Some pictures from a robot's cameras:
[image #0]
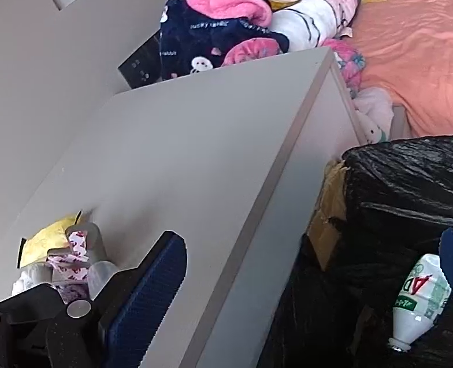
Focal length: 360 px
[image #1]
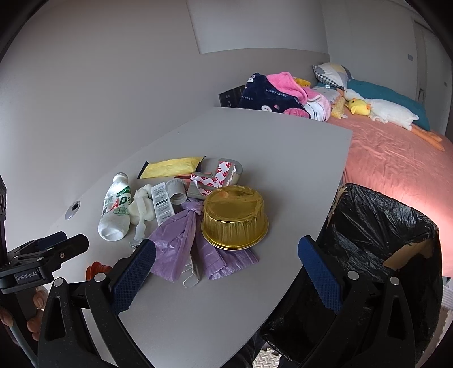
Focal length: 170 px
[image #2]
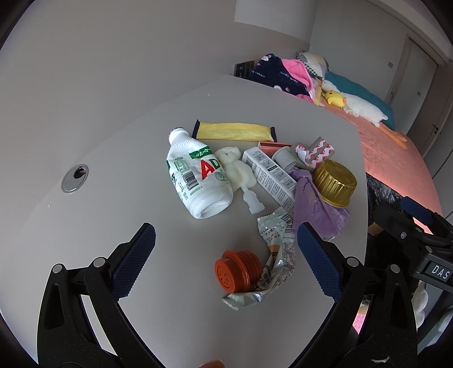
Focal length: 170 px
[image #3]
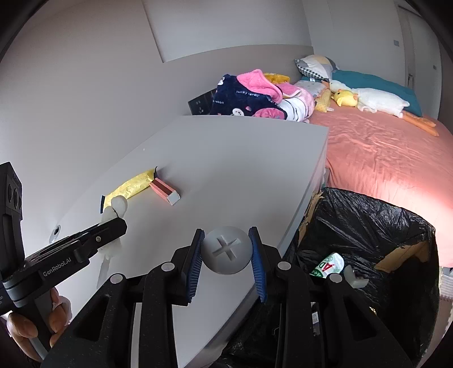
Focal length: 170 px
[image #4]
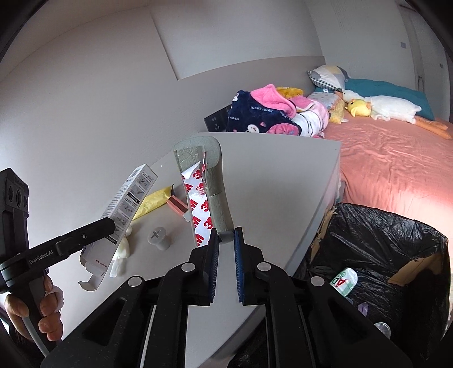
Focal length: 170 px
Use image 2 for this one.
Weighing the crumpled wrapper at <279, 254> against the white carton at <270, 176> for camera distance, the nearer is the crumpled wrapper.
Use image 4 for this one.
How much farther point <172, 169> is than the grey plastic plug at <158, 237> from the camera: twenty-one centimetres.
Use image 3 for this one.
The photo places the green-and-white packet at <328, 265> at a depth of thirty-five centimetres.
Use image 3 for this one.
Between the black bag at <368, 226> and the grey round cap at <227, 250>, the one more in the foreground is the grey round cap.
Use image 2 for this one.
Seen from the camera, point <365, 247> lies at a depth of nineteen centimetres.
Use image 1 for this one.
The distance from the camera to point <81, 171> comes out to thirty-four centimetres.
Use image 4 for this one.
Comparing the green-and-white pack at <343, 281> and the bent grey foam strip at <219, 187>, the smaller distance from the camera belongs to the bent grey foam strip.
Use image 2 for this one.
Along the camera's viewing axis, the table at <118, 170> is twenty-four centimetres out.
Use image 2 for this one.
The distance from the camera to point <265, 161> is twenty-four centimetres.
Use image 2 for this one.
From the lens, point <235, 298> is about thirteen centimetres away.
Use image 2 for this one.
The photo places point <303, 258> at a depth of eighteen centimetres.
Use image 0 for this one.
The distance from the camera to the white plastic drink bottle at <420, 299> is thirty-nine centimetres.
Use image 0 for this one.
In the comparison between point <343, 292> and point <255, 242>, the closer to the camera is point <255, 242>.
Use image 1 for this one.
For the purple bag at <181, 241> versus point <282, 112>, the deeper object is point <282, 112>.
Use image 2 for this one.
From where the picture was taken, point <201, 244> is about eighteen centimetres away.
